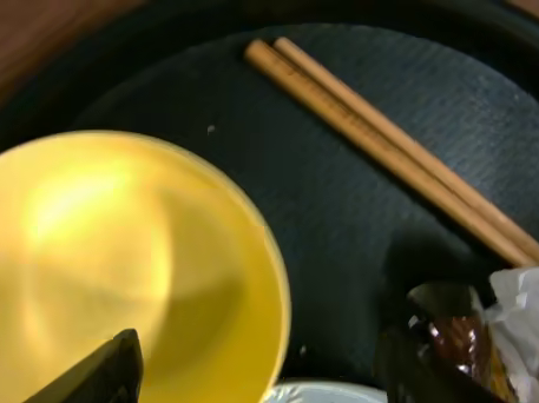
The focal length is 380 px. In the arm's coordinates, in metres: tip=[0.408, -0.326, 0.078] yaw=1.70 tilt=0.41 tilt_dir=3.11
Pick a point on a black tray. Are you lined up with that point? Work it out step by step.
Black tray: at (501, 96)
Where the gripper would land: (253, 294)
Gap right in the image ≈ 0.116 m
Gap up in the image ≈ 0.085 m
Image right, in the arm's axes = (cos(yaw), sin(yaw)) = (cos(1.70), sin(1.70)) = (-0.129, 0.992)
Image up, in the arm's axes = (-sin(yaw), cos(yaw)) = (-0.992, -0.129)
Move = gap right × image right + gap up × image up = 0.116 × (-0.129, 0.992) + 0.085 × (-0.992, -0.129) = (-0.099, 0.104) m
Target = tip + move = (0.408, -0.326) + (-0.099, 0.104) = (0.309, -0.222) m
Length of the move = √((-0.099)² + 0.104²) = 0.144 m
Lined up (within 0.02 m)? 0.144 ≥ 0.02, so no
